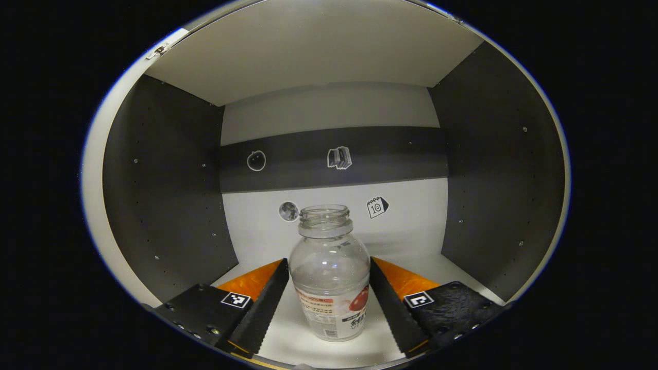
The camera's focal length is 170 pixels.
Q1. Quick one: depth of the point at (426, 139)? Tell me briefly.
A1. Its depth is about 0.267 meters.

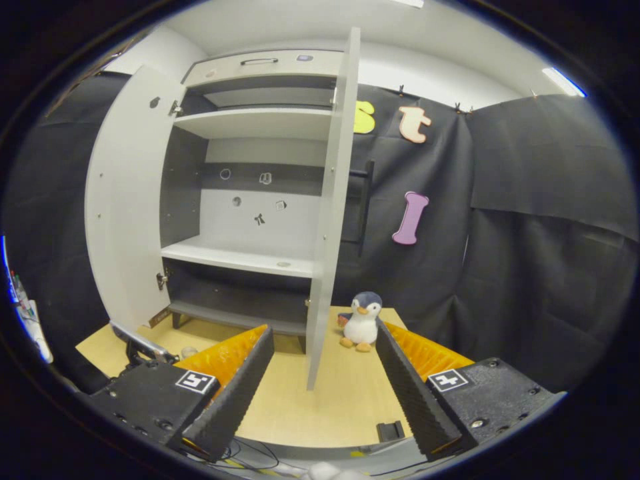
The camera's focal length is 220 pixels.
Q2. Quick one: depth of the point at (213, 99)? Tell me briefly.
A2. Its depth is about 0.553 meters.

